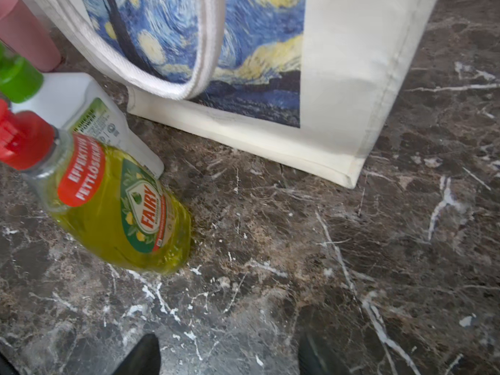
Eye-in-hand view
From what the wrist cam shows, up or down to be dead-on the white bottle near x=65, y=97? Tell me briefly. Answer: Up, in the camera frame.
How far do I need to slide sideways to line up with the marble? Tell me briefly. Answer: 16.0 cm right or so.
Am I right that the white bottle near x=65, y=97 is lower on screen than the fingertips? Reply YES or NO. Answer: NO.
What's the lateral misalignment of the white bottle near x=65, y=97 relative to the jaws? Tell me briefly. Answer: Estimate: 14.0 cm left.
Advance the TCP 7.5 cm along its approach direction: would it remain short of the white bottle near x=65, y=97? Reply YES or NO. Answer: YES
